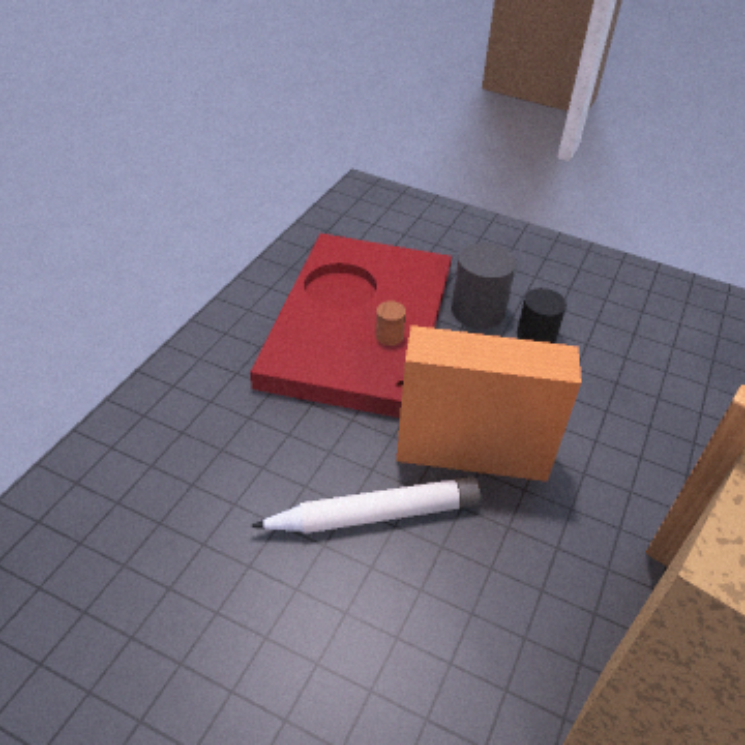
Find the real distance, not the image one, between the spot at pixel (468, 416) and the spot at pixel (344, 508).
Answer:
8.1 centimeters
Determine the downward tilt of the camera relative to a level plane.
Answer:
45 degrees
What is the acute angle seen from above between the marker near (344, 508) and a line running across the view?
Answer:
11 degrees
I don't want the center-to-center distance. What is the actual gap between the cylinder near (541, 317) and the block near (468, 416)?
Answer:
8.5 centimeters
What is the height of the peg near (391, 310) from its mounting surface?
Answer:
2.2 centimeters
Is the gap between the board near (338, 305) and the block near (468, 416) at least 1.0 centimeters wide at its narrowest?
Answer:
nope
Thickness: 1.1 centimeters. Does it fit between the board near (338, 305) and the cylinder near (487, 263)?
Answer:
nope
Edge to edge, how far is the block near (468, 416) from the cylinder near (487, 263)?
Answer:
9.7 centimeters
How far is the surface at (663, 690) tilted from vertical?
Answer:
0 degrees
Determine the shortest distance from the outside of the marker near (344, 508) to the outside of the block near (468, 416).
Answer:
1.2 centimeters
